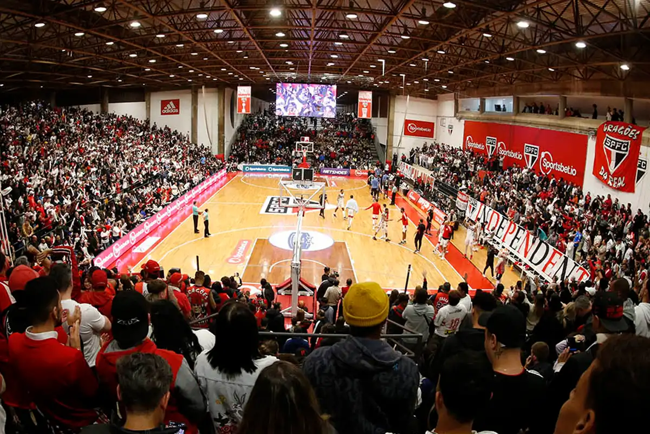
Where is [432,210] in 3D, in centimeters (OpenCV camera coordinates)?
(503, -29, 2322)

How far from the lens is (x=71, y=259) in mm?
6906

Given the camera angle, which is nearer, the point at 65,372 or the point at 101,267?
the point at 65,372

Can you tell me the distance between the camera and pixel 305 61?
98.8 feet

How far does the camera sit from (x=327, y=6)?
1543cm

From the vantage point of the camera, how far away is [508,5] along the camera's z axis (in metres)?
14.2

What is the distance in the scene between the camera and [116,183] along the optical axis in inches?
958

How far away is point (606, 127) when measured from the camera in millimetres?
19797

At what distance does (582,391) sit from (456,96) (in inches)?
1611

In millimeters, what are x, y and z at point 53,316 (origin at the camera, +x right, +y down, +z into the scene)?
(-1712, 628, 3135)

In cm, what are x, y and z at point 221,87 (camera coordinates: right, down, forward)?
(-934, -1163, 4469)

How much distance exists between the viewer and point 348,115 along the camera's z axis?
202ft

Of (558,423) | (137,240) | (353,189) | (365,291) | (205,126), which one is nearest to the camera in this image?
(558,423)

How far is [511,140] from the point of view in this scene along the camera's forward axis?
30.3 metres

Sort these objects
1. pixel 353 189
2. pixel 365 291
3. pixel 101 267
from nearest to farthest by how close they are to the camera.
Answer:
pixel 365 291 → pixel 101 267 → pixel 353 189

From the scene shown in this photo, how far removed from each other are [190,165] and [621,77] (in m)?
27.7

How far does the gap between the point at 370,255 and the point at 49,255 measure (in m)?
14.3

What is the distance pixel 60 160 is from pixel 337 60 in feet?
53.2

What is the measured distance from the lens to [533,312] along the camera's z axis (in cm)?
714

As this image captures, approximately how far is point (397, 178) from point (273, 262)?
59.3ft

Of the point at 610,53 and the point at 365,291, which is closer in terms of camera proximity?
the point at 365,291

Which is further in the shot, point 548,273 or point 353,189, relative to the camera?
point 353,189

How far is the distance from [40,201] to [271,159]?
92.9ft
